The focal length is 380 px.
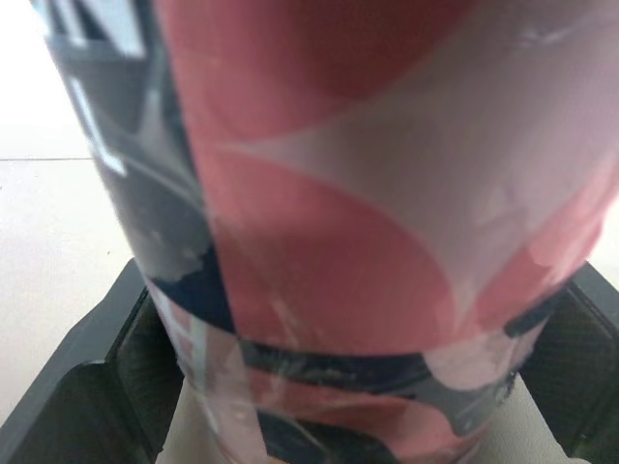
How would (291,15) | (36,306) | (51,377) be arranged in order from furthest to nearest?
1. (36,306)
2. (51,377)
3. (291,15)

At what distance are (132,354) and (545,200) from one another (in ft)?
0.207

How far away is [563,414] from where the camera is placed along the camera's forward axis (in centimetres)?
6.3

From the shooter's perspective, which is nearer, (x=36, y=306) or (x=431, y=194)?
(x=431, y=194)

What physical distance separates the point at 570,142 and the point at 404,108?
0.023 meters

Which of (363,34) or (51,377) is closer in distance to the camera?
(363,34)

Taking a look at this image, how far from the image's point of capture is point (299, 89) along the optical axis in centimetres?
3.4

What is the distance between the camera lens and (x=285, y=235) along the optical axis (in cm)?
4.3

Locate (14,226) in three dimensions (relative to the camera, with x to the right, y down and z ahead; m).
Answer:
(-0.107, -0.002, 0.135)

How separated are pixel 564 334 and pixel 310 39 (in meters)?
0.062

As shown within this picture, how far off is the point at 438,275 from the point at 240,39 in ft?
0.112

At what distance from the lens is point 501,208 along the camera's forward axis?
44 millimetres

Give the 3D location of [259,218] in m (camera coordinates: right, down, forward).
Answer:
(-0.006, -0.001, 0.042)

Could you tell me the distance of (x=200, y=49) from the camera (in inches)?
1.35

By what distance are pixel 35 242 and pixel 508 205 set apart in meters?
0.144

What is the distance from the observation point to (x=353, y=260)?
44mm

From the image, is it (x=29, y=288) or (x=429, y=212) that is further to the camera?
(x=29, y=288)

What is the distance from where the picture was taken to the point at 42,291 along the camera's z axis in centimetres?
11.1

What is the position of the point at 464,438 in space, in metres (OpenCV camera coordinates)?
(0.028, 0.038, 0.069)

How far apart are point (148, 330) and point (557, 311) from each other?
0.070 meters

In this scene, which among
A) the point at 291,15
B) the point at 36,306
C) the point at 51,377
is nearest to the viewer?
the point at 291,15

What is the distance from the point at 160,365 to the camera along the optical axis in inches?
2.62

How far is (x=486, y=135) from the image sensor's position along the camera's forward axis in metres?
0.038
